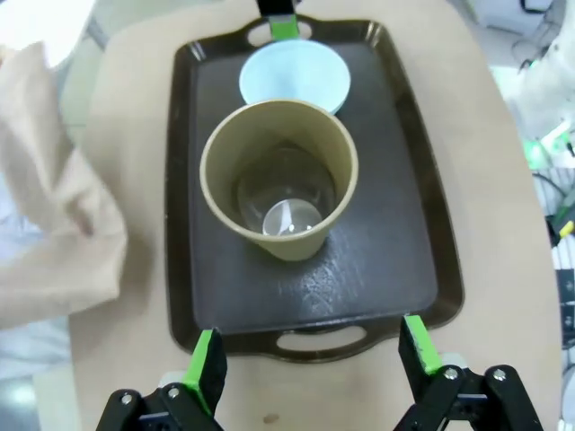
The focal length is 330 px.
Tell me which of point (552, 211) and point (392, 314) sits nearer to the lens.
Point (392, 314).
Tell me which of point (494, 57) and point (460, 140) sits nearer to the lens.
Point (460, 140).
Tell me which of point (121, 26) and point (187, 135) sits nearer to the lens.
Point (187, 135).
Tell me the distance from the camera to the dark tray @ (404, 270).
About 31.3 cm.
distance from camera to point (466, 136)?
About 35.3 cm.
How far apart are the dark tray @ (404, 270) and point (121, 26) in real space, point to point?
About 225.0 cm.
